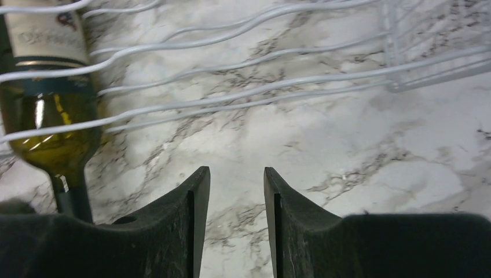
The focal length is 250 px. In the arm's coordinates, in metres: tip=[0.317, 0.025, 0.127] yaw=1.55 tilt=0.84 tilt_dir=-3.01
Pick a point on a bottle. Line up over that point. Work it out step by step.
Bottle: at (43, 102)
Where the gripper would land: (261, 154)
Gap right in the picture ≈ -0.180 m
Gap up in the picture ≈ 0.050 m
Picture right, in the arm's axes = (cos(yaw), sin(yaw)) = (cos(1.55), sin(1.55)) = (0.021, 1.000)
Picture up, in the arm's axes = (-sin(yaw), cos(yaw)) = (-1.000, 0.021)
Move = gap right * picture right + gap up * picture up = -0.180 * (0.021, 1.000) + 0.050 * (-1.000, 0.021) = (-0.054, -0.179) m
New position = tip + move = (0.317, 0.025) + (-0.054, -0.179) = (0.263, -0.154) m
Length of the move = sqrt((-0.054)^2 + (-0.179)^2) = 0.187 m
Already lined up (within 0.02 m)? 0.187 >= 0.02, so no
